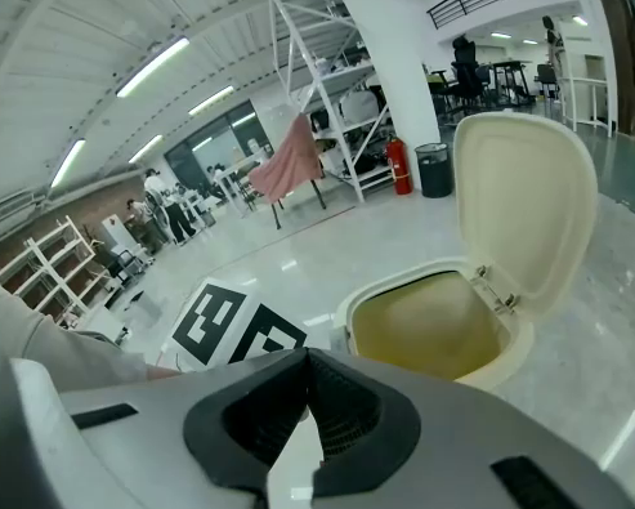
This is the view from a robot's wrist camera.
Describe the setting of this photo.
It is a large indoor workspace with a shiny pale floor and long ceiling lights.

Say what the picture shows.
A wide-angle view over a gripper shows a cream-coloured bin with its lid raised, black-and-white square markers, a red fire extinguisher, a chair draped in pink cloth, shelving and people in the background.

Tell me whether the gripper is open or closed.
The gripper's jaws look nearly closed, with their tips together and nothing held between them.

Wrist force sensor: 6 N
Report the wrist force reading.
6 N

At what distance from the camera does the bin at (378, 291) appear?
0.3 meters

